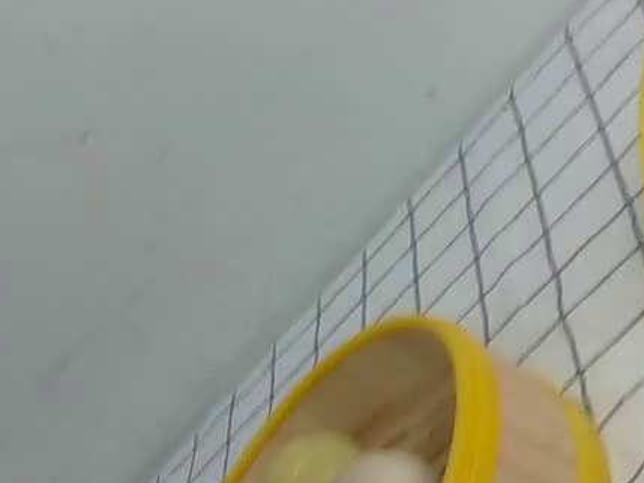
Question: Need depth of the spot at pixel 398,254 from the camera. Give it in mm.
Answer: 782 millimetres

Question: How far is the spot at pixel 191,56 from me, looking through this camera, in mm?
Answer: 800 millimetres

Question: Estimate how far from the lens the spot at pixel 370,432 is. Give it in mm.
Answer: 595 millimetres

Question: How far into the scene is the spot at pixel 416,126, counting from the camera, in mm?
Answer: 823 millimetres

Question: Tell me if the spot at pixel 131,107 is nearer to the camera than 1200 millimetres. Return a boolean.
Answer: true

